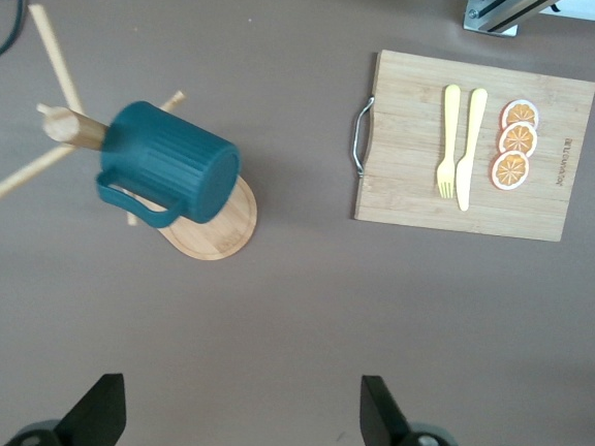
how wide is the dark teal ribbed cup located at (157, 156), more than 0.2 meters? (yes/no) No.
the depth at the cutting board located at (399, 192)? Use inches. 23.2
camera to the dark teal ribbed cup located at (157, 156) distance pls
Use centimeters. 32.6
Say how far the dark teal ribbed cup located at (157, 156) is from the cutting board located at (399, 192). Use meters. 0.387
